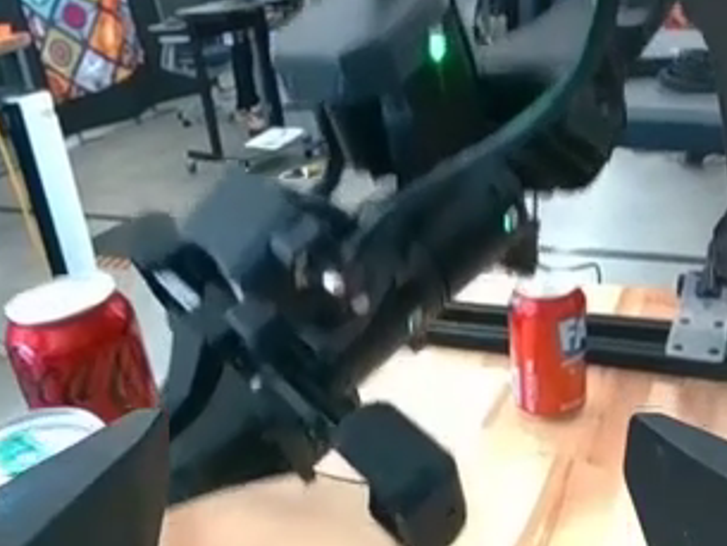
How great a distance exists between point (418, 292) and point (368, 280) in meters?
0.030

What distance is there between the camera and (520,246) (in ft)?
1.130

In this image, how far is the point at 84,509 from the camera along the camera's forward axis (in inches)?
2.93

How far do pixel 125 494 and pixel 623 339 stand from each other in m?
0.750

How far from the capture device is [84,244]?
271.5 centimetres

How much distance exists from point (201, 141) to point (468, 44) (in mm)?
5097

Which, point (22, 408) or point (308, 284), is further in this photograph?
point (22, 408)

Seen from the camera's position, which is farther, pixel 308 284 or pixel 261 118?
pixel 261 118

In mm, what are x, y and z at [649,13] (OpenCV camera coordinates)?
(139, -126, 388)

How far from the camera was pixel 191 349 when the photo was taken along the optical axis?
0.961 ft

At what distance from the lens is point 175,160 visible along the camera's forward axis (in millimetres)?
4884

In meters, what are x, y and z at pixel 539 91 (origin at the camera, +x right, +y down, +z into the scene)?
(0.068, -0.070, 0.307)

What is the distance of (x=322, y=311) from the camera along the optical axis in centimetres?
27.2

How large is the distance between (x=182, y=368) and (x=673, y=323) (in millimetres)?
618

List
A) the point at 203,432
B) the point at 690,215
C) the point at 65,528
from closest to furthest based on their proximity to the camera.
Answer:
the point at 65,528 → the point at 203,432 → the point at 690,215

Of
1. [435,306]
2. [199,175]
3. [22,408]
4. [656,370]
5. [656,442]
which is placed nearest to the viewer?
[656,442]

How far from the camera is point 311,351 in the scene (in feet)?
0.920

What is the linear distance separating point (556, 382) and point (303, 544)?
1.168 feet

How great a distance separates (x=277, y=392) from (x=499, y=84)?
147 mm

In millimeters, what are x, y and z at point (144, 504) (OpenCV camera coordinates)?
(-27, 28, 92)

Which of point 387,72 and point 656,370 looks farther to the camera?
point 656,370

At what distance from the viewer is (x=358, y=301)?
276 millimetres

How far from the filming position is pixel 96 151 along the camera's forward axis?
538.3 cm
